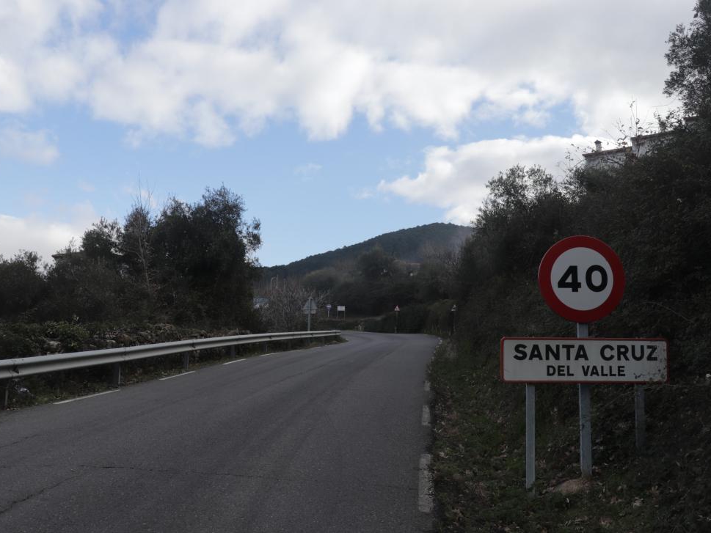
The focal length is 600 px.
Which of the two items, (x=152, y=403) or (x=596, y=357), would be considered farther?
(x=152, y=403)

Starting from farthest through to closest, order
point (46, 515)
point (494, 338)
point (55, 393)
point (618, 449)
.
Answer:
point (494, 338) > point (55, 393) > point (618, 449) > point (46, 515)

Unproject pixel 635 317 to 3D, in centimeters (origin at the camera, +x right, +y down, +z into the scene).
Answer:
(321, 59, 686)

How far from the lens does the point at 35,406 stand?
905cm

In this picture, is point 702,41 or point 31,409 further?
point 702,41

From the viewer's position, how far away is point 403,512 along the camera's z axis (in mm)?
4771

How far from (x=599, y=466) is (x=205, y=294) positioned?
24.5 m

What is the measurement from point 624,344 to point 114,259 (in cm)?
2609

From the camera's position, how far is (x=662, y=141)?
9132mm

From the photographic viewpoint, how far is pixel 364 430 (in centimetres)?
772

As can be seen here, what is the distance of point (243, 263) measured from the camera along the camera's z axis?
96.8 ft

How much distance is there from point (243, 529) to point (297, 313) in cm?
4258

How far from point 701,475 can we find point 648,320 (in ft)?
10.7

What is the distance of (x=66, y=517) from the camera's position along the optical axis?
14.1 ft

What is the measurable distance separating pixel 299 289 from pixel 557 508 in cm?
4968

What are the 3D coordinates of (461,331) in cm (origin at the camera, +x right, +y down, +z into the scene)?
(424, 263, 2398)

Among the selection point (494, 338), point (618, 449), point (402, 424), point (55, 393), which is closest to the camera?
point (618, 449)

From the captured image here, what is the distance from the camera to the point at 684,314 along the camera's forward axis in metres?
6.39

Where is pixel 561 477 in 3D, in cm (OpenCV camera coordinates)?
(191, 195, 552)

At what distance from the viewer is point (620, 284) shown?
5.01 metres

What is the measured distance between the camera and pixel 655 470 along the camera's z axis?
14.9 ft

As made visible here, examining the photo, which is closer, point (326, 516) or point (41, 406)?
point (326, 516)

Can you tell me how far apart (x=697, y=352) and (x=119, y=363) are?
10.3 meters
